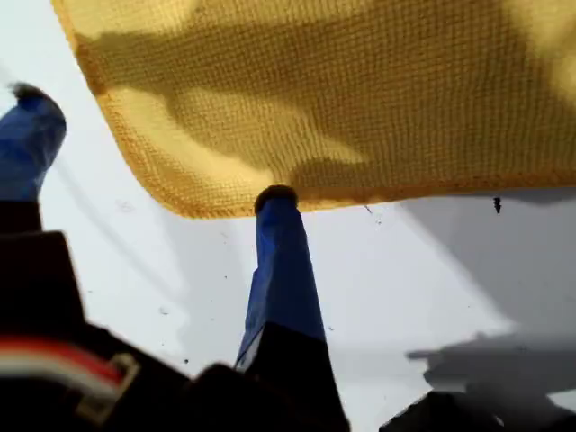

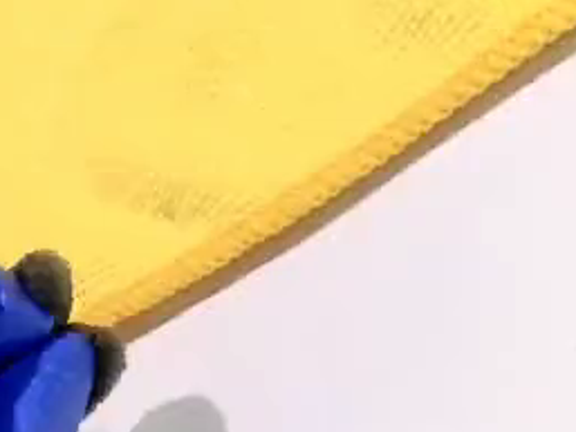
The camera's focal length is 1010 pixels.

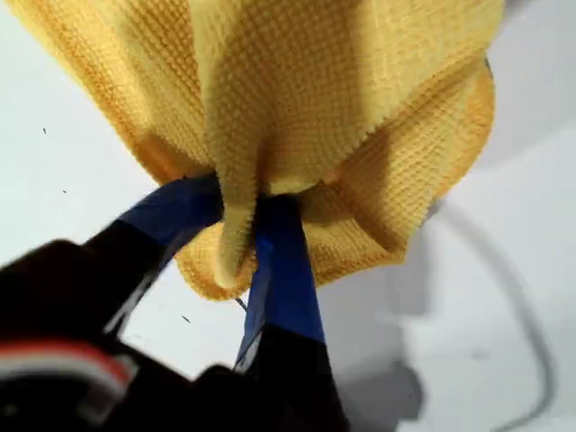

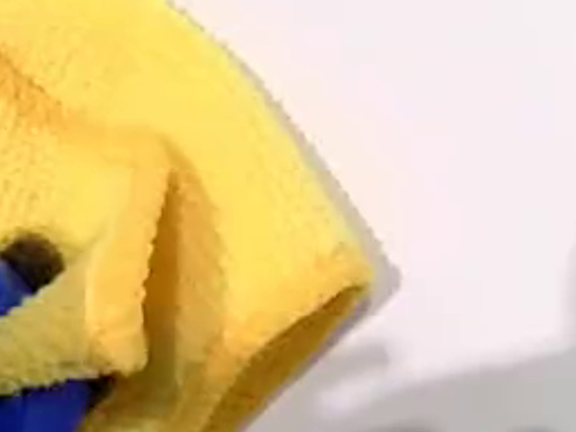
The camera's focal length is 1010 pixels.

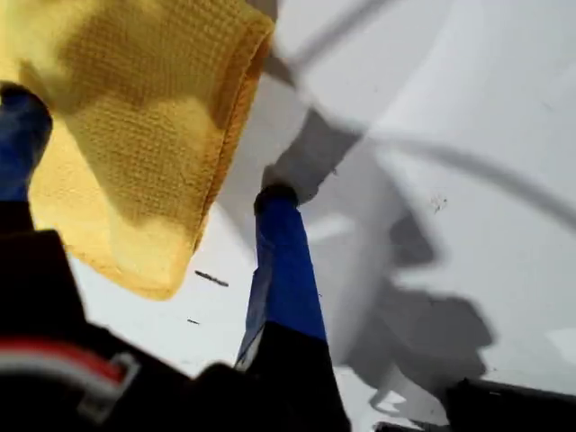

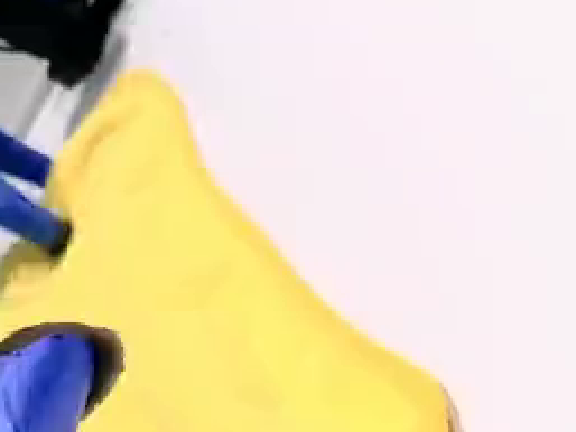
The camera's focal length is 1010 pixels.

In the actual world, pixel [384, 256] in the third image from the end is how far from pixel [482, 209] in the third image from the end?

Around 1.6 centimetres

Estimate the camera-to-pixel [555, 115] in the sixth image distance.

Around 20.6 centimetres

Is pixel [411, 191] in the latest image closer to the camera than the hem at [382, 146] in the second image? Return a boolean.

False

